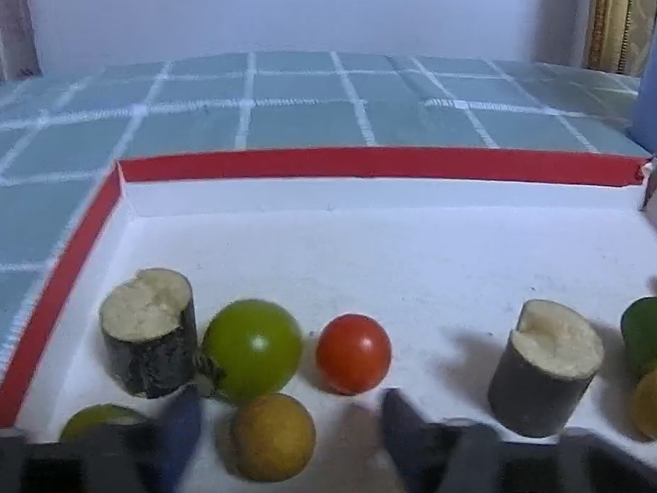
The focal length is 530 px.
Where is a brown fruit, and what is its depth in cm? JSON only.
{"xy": [272, 437], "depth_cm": 14.5}
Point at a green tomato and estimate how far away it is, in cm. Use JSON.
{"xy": [252, 348], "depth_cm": 16.6}
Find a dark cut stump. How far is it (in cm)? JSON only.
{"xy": [149, 339], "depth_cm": 16.7}
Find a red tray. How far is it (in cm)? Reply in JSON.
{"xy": [377, 165], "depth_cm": 27.0}
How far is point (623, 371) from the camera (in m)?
0.186
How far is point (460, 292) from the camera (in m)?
0.227
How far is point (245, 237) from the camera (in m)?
0.261
